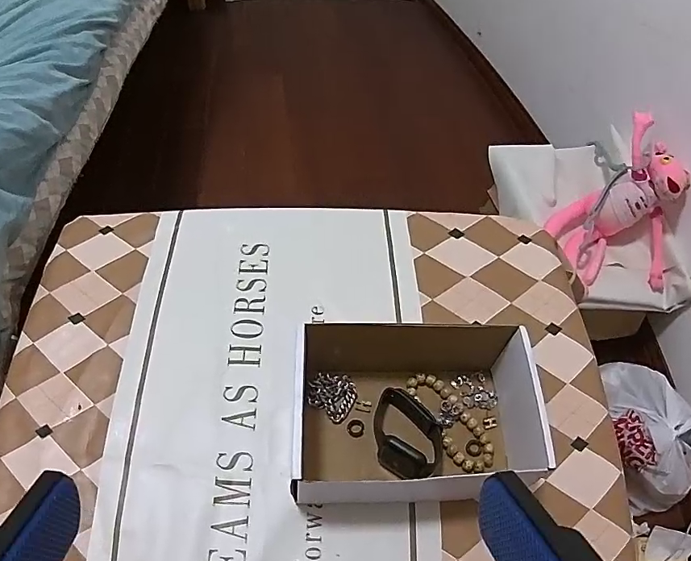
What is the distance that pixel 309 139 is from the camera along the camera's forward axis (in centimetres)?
137.9

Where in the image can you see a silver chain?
(331, 395)

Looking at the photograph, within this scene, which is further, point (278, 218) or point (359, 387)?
point (278, 218)

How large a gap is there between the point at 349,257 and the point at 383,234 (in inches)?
2.02

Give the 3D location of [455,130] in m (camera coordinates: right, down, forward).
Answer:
(0.349, -0.467, 1.476)

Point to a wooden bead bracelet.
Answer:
(459, 430)

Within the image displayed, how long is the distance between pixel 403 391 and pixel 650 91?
3.034ft

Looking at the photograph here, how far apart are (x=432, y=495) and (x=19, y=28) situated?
89.4 cm

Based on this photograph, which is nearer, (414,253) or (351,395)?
(351,395)

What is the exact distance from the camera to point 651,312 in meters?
0.865

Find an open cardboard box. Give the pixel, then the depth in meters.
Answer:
(533, 391), 0.344 meters

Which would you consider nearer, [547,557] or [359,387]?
[547,557]

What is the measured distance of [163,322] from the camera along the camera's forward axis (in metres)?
0.435

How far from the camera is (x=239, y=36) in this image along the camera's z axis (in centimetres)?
183.6

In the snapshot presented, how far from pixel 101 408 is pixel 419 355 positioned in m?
0.273

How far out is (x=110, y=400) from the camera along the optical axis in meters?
0.380

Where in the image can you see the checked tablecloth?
(52, 392)

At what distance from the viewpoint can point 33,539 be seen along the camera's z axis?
0.237 ft

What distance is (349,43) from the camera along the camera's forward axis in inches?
71.88

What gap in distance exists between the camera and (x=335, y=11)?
2062mm

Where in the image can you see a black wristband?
(404, 431)

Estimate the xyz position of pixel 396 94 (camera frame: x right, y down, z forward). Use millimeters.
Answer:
(183, -625, 1584)
